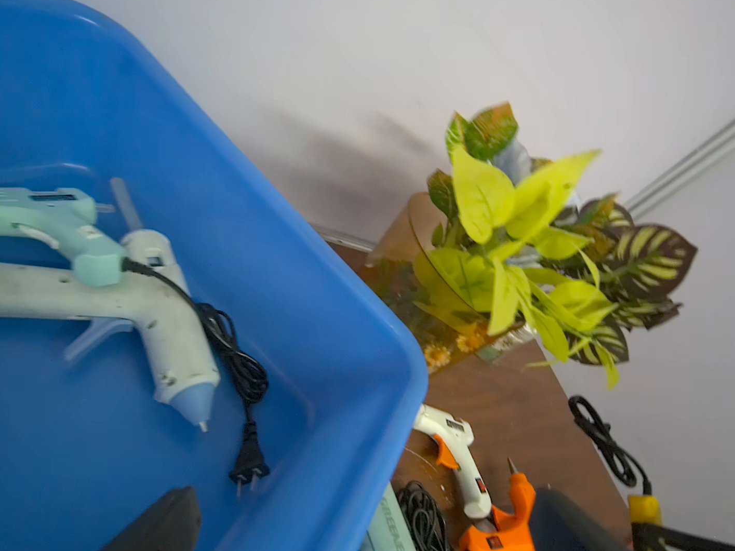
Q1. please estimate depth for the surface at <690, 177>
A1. 64.1 centimetres

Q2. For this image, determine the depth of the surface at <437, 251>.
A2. 29.7 centimetres

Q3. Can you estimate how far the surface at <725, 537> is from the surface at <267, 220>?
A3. 79.0 centimetres

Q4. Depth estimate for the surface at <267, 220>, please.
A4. 28.2 centimetres

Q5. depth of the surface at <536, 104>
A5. 47.1 centimetres

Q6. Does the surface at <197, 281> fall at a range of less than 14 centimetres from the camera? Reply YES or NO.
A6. NO

